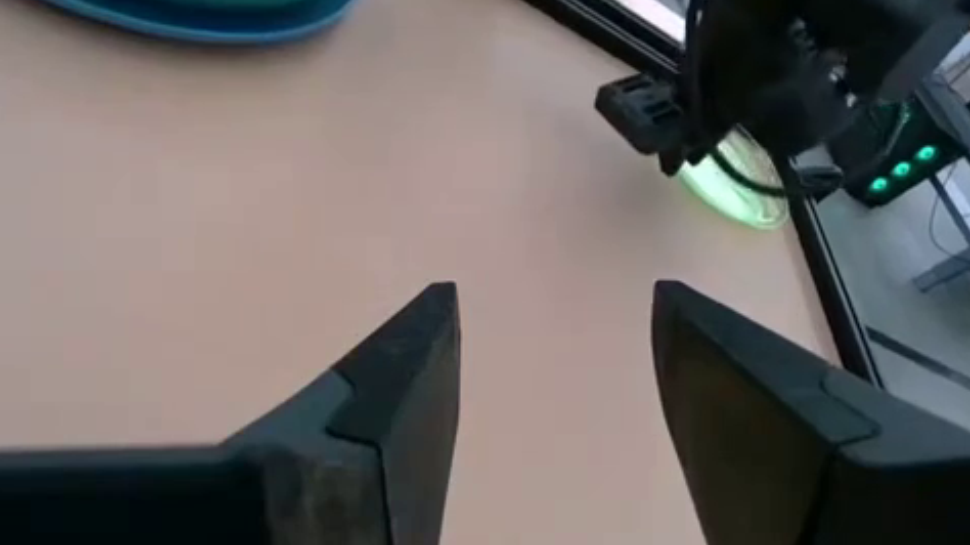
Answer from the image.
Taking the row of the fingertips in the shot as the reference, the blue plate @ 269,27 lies above it.
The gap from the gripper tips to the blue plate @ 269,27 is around 0.291 meters.
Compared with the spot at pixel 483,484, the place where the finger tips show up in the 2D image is higher.
